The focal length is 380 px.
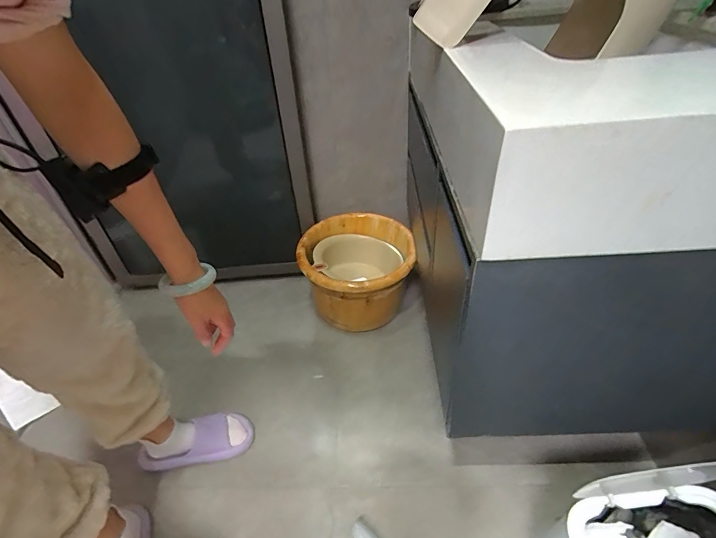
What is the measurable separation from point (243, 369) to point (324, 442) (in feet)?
1.13

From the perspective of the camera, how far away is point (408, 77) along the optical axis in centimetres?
104.7

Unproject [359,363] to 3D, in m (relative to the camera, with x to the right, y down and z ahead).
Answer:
(0.005, 0.290, 1.157)

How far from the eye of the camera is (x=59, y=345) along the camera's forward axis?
0.58 m

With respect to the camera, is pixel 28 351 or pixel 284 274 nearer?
pixel 28 351

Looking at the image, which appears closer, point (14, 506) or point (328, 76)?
point (14, 506)

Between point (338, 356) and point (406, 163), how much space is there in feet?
2.13

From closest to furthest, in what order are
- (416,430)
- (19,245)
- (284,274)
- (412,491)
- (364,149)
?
(19,245) → (412,491) → (416,430) → (364,149) → (284,274)

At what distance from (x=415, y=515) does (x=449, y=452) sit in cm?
16.7

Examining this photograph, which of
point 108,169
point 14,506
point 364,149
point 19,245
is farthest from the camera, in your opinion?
point 364,149

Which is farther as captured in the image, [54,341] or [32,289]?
[54,341]

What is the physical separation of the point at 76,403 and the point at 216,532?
42.6 centimetres

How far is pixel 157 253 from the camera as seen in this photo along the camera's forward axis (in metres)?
0.47

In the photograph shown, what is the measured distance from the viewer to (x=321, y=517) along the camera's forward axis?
2.796 feet

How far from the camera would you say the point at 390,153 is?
3.974ft

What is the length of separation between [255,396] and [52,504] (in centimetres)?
53.9

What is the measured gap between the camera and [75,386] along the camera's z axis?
2.093 feet

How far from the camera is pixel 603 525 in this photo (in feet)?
2.21

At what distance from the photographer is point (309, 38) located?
100.8 cm

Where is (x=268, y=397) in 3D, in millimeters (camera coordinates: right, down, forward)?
(-257, 369, 1086)

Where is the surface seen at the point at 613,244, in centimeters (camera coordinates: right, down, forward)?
(28.4, -2.7, 42.0)

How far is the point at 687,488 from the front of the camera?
598 millimetres

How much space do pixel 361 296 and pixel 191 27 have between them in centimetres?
126.1
